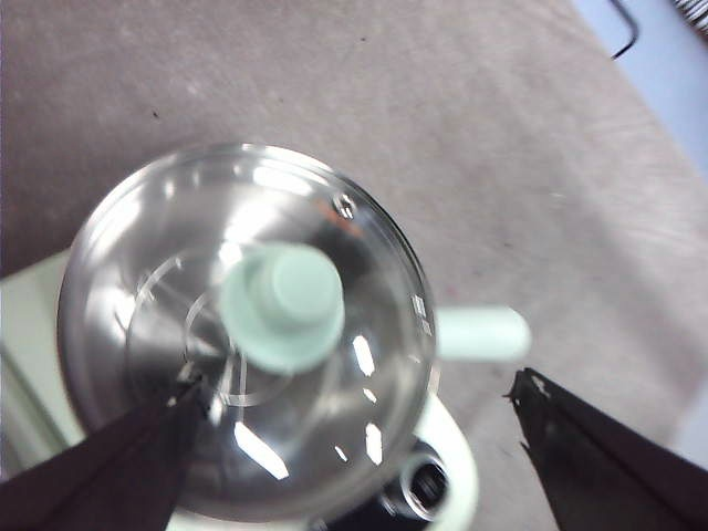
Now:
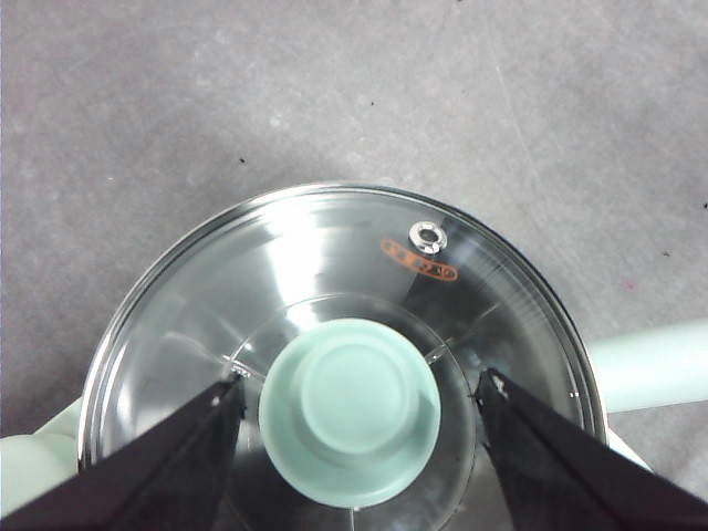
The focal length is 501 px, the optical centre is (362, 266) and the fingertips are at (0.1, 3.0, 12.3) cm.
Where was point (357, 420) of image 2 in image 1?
[306, 298]
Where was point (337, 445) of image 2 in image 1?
[293, 312]
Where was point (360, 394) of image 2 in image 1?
[308, 283]
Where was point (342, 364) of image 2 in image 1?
[299, 264]
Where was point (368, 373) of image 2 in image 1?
[314, 273]
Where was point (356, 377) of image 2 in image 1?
[307, 273]
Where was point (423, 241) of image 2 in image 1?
[342, 208]
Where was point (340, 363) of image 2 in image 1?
[298, 263]
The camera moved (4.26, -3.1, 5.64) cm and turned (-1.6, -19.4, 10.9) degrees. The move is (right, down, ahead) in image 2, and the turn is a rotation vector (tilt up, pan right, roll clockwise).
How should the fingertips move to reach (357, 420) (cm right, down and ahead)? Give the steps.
Same point in image 1: (306, 298)
Lens distortion: small
Corrected for the turn = (306, 298) rotated by (1.6, 19.4, -10.9) degrees = (483, 278)
Shift in y = 278 - 420 = -142 px
Pixels from centre = 278 - 266 = 12 px
Depth = (focal length * move down - pixels from centre * move ahead) / shift = (501 * (-3.1) - 12 * 5.64) / (-142) = (-1553.1 - 67.68) / (-142) = -1620.78 / (-142) = 11.4 cm
Right of the camera = (x - centre x) * depth / focal length = (357 - 362) * 11.4 / 501 = -0.1 cm
Down from the camera = (y - centre y) * depth / focal length = (420 - 266) * 11.4 / 501 = 3.5 cm
Offset = (right, down, depth) - fingertips = (-0.1, 3.5, 11.4) - (0.1, 3.0, 12.3) = (-0.2, 0.5, -0.9) cm
Would the fingertips close on that exact spot? yes
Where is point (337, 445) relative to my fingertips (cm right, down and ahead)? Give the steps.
Same point in image 1: (293, 312)
Lens distortion: small
Corrected for the turn = (293, 312) rotated by (1.6, 19.4, -10.9) degrees = (472, 294)
Shift in y = 294 - 445 = -151 px
Pixels from centre = 294 - 266 = 28 px
Depth = (focal length * move down - pixels from centre * move ahead) / shift = (501 * (-3.1) - 28 * 5.64) / (-151) = (-1553.1 - 157.92) / (-151) = -1711.02 / (-151) = 11.3 cm
Right of the camera = (x - centre x) * depth / focal length = (337 - 362) * 11.3 / 501 = -0.6 cm
Down from the camera = (y - centre y) * depth / focal length = (445 - 266) * 11.3 / 501 = 4.0 cm
Offset = (right, down, depth) - fingertips = (-0.6, 4.0, 11.3) - (0.1, 3.0, 12.3) = (-0.7, 1.0, -1.0) cm
Would the fingertips close on that exact spot? yes
